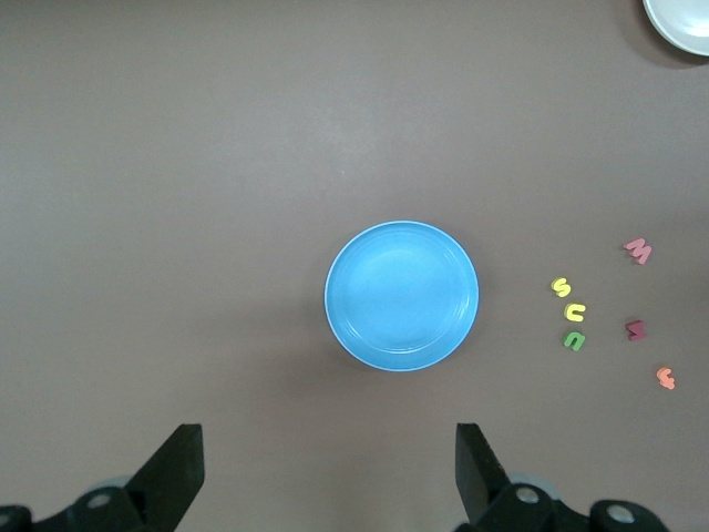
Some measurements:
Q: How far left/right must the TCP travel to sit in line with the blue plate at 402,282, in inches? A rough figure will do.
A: 3 in right
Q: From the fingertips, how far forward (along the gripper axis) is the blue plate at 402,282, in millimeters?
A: about 404 mm
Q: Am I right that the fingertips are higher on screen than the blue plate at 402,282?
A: no
